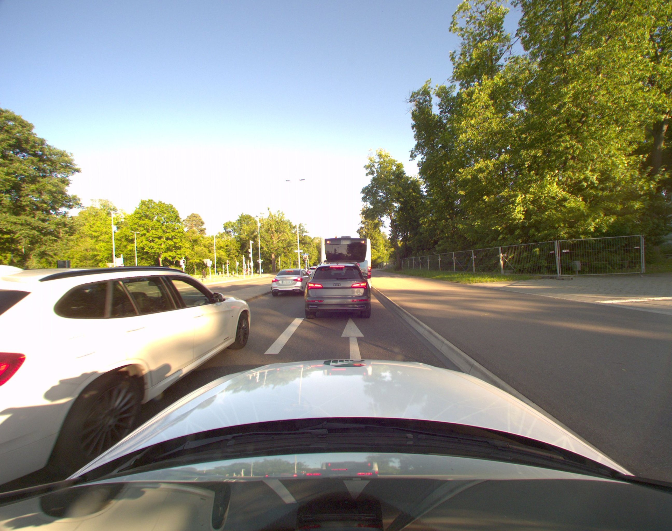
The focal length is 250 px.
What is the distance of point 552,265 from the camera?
1518 cm

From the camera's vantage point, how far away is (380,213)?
37.5 meters

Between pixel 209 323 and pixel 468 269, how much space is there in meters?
23.0

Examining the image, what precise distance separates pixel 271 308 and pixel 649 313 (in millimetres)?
9805

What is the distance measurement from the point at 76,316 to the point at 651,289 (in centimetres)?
1360

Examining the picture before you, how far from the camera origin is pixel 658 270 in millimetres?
14291

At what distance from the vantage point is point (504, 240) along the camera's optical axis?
17055mm

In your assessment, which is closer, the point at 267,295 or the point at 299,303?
the point at 299,303

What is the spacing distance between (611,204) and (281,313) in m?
20.7

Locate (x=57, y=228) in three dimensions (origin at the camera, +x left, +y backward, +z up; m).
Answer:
(29.82, -26.44, 3.73)

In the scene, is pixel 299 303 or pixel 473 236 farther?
pixel 473 236

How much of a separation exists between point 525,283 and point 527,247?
19.5 feet

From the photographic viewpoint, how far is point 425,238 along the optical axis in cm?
3490

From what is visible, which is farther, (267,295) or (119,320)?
(267,295)

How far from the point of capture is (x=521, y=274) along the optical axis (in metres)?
14.8

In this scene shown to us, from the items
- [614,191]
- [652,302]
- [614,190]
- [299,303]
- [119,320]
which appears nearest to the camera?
[119,320]

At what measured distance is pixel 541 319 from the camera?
5448mm

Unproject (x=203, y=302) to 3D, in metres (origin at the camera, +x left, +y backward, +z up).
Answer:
(1.95, -3.58, -0.54)

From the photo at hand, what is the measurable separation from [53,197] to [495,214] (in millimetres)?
44495

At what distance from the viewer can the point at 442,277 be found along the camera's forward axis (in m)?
18.6

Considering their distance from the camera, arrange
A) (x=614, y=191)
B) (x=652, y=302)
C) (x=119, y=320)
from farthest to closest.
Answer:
(x=614, y=191)
(x=652, y=302)
(x=119, y=320)

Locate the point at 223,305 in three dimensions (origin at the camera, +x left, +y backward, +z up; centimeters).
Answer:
(191, -408, -67)

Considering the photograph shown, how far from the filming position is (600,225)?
13.2 m
